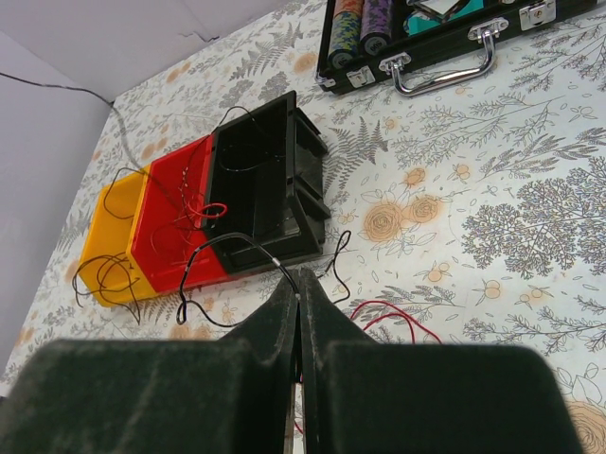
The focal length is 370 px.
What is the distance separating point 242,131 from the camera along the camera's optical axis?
0.45 metres

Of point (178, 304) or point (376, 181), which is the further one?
point (178, 304)

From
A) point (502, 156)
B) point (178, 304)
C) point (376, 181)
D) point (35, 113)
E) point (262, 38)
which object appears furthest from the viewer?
point (35, 113)

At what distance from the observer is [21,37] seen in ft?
2.68

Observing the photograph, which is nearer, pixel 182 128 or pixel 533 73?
pixel 533 73

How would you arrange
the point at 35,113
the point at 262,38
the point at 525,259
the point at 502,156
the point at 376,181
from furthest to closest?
the point at 35,113, the point at 262,38, the point at 376,181, the point at 502,156, the point at 525,259

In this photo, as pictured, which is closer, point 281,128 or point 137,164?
point 281,128

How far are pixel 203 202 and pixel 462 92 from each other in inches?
11.84

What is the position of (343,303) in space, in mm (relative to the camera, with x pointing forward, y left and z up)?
(360, -39, -70)

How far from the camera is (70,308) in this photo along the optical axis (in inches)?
25.15

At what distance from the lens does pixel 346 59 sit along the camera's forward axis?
46.0cm

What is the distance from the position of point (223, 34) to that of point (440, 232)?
0.65 metres

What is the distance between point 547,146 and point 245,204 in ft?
1.05

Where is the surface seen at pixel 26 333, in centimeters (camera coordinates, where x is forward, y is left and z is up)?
(69.1, 52.0, -19.2)

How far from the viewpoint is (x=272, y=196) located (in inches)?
18.42

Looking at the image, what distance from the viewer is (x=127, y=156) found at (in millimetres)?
762

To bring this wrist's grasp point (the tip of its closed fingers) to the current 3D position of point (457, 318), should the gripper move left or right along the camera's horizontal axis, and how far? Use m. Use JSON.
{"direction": "right", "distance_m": 0.126}

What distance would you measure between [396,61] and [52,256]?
759mm

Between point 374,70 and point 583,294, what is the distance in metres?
0.31

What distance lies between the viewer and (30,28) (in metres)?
0.79

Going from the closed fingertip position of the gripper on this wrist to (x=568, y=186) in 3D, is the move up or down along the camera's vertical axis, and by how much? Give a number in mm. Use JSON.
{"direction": "up", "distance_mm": 55}

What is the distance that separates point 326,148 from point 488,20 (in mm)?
205

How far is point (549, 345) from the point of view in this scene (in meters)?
0.26

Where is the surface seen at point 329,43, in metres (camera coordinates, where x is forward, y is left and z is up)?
(0.487, -0.034, 0.248)

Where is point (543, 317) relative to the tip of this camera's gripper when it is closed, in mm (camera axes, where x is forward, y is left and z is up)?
(118, -176, -44)

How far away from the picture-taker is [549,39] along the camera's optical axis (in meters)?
0.35

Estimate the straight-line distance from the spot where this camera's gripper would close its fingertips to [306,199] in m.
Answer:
0.22
